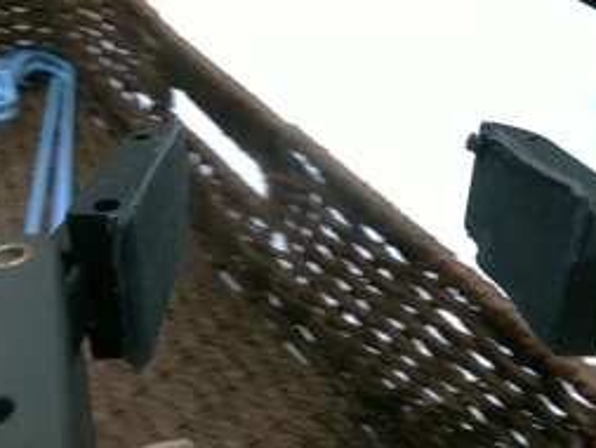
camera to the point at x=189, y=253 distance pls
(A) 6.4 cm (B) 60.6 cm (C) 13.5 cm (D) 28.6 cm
(D)
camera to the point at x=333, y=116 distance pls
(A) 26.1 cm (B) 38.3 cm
(B)
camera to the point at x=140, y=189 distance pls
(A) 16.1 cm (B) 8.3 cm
(B)
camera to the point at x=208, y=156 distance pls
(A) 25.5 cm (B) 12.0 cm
(A)
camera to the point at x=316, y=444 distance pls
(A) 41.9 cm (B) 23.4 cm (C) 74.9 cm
(B)
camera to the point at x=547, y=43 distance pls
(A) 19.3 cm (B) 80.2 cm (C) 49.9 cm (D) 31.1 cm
(C)
